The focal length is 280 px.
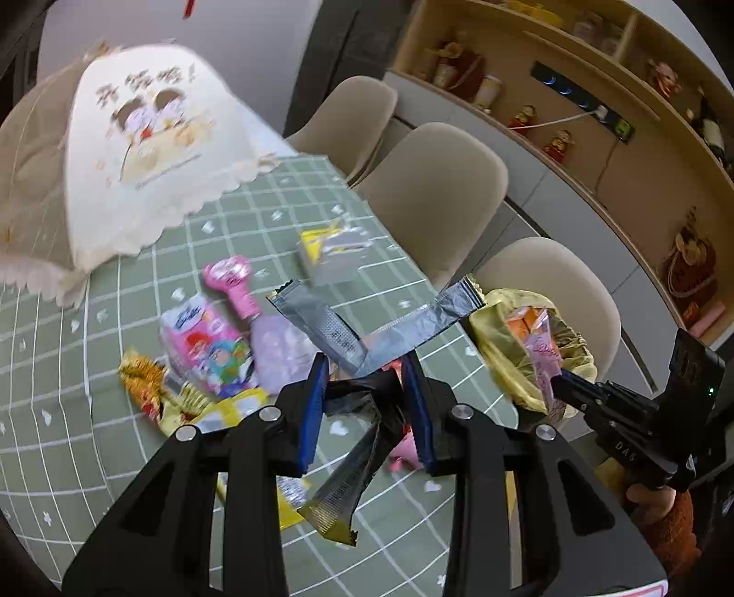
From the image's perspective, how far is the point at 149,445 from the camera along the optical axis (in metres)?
0.158

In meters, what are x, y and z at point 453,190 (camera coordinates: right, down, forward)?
(0.273, -0.312, 0.792)

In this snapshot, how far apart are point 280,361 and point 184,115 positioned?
372mm

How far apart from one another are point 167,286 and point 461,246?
0.763 meters

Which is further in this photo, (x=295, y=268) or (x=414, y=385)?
(x=295, y=268)

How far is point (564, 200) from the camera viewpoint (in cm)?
67.7

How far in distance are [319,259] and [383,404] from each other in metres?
0.208

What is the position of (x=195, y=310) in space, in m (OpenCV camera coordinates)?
(-0.163, 0.017, 0.237)

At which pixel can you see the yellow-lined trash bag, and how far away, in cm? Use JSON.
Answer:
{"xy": [505, 363], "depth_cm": 32.4}

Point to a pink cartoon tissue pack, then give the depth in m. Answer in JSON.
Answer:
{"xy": [207, 349], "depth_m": 0.222}

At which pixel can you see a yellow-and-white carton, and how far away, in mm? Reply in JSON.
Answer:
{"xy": [330, 253], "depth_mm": 289}

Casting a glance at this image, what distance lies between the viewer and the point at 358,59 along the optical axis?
1093 millimetres

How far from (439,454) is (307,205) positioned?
0.409 m

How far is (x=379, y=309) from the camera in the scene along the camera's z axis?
333 mm

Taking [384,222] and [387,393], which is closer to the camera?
[387,393]

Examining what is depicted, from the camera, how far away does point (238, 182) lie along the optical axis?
39.8 cm

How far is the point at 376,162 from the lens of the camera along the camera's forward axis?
3.610 ft

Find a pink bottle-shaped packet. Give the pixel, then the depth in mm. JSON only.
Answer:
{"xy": [234, 285], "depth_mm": 267}

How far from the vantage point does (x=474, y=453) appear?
0.196 feet

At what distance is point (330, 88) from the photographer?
1.296 meters

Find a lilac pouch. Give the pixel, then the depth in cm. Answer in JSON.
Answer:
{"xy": [280, 345], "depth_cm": 25.4}

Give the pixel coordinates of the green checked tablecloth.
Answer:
(55, 413)

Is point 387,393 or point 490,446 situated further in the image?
point 387,393
